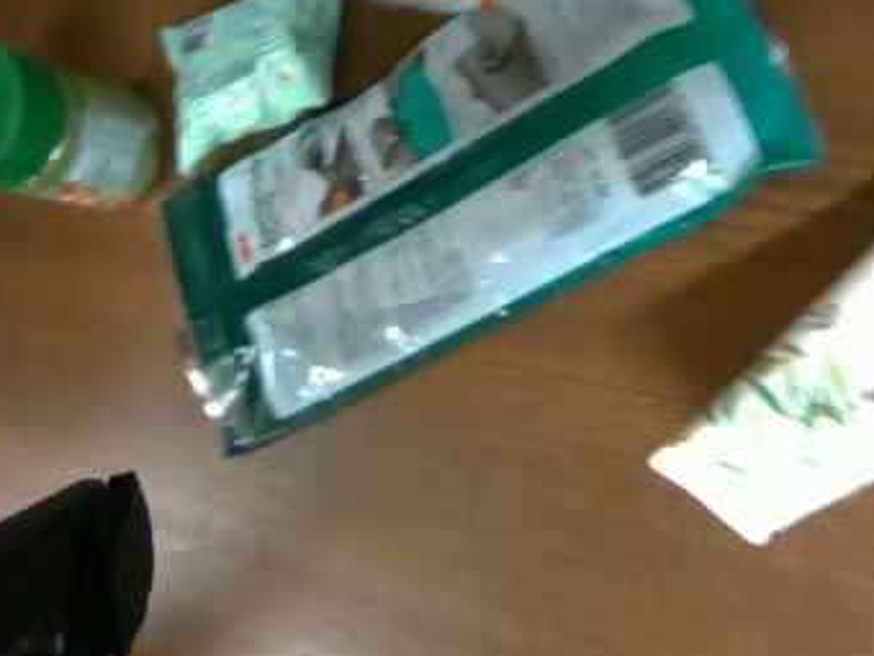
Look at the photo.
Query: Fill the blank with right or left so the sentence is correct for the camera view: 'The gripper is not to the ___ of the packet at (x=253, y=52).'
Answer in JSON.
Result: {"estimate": "left"}
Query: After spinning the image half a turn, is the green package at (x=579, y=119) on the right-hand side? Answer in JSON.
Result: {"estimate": "no"}
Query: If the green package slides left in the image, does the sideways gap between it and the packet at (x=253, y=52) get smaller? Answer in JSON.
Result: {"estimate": "yes"}
